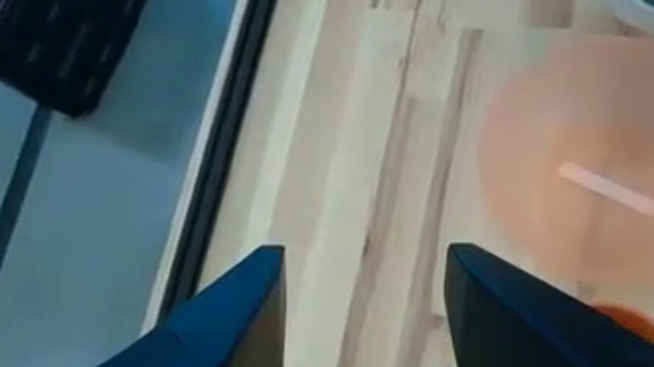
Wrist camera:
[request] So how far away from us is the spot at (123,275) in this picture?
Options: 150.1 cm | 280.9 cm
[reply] 150.1 cm
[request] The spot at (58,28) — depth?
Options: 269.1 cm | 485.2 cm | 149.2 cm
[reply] 149.2 cm
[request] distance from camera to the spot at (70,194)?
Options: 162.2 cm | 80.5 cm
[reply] 162.2 cm
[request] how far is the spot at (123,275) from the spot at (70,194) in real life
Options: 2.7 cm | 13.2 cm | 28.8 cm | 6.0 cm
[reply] 28.8 cm
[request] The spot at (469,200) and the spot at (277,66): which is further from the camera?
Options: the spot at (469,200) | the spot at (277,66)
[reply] the spot at (277,66)
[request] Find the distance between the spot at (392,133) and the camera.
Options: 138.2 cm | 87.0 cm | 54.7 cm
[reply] 54.7 cm
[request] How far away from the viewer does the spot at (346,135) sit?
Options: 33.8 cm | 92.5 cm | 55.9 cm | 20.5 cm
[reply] 55.9 cm
